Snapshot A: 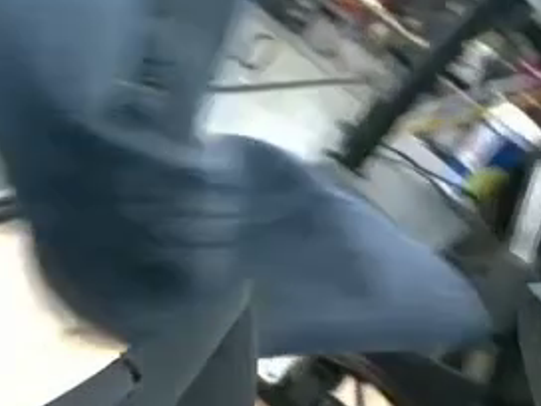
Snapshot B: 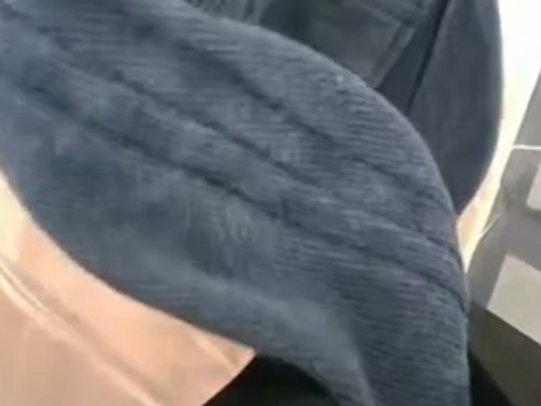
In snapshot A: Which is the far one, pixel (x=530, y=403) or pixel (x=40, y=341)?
pixel (x=40, y=341)
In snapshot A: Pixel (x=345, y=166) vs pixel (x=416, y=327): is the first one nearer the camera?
no
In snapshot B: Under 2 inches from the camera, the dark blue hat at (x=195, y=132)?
no
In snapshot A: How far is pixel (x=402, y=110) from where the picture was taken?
around 40.3 inches
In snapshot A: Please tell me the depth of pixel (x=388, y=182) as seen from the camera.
around 44.8 inches
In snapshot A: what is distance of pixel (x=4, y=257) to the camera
around 26.7 inches
